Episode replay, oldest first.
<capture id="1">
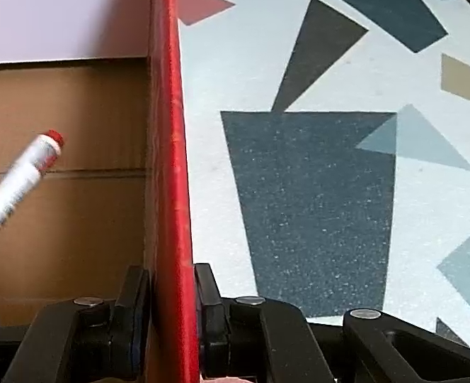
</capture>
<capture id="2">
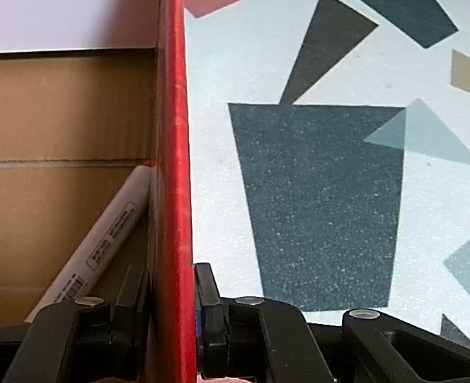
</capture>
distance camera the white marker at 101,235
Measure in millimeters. 242 mm
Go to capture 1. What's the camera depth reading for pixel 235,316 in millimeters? 99 mm
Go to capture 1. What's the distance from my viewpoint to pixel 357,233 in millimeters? 284 mm
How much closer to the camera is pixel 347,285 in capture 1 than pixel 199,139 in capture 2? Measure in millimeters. 47 mm
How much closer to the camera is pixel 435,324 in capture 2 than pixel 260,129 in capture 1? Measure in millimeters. 80 mm
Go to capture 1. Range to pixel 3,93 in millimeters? 311 mm
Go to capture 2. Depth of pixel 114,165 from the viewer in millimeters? 280 mm
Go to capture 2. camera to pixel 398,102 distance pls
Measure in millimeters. 351 mm
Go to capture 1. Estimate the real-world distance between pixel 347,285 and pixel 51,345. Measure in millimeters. 204 mm
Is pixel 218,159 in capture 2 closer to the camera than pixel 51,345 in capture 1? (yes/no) no
